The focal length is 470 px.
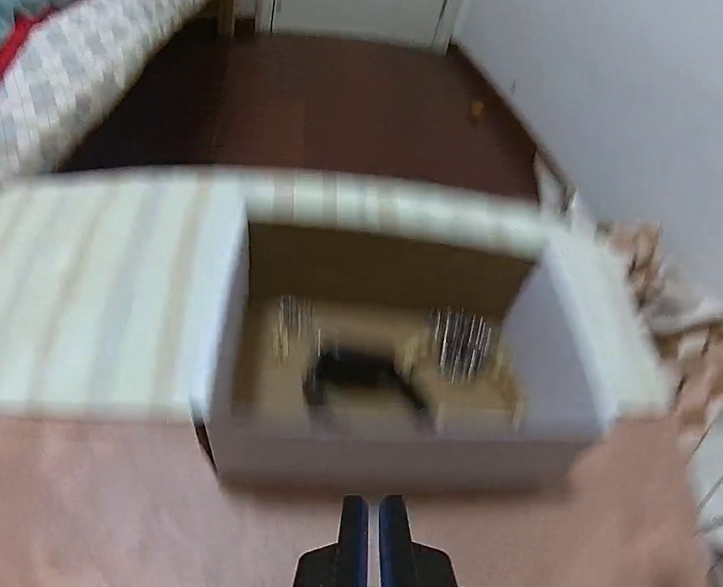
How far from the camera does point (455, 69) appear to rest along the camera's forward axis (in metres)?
1.998

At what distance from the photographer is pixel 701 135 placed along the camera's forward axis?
0.762m

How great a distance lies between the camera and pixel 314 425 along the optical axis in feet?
0.551

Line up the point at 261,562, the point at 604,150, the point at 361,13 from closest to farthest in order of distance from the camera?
1. the point at 261,562
2. the point at 604,150
3. the point at 361,13

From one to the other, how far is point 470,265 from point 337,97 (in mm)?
1428

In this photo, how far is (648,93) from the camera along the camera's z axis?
2.997 feet

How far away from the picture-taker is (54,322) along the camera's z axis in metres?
0.251

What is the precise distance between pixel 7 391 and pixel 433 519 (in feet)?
0.829

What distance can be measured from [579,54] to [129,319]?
1.420 meters

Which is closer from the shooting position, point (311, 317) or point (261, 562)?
point (261, 562)

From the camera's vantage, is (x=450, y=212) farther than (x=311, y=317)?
Yes

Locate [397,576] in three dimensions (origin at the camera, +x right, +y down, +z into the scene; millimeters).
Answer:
(7, 54, 79)

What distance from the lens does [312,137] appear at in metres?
1.305

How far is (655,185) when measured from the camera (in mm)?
919

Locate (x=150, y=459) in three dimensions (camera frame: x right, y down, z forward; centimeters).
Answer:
(-10.8, 7.9, 20.9)

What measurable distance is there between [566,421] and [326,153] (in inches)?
45.44

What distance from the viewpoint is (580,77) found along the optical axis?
1.186m

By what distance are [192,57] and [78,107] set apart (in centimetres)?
142.4

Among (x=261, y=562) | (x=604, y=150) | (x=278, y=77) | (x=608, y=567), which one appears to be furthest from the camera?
(x=278, y=77)

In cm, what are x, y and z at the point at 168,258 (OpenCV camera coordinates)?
(-13.0, -2.8, 30.1)

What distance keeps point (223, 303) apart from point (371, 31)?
230.5 cm

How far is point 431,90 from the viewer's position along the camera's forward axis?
1741 millimetres

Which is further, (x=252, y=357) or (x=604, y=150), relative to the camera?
(x=604, y=150)
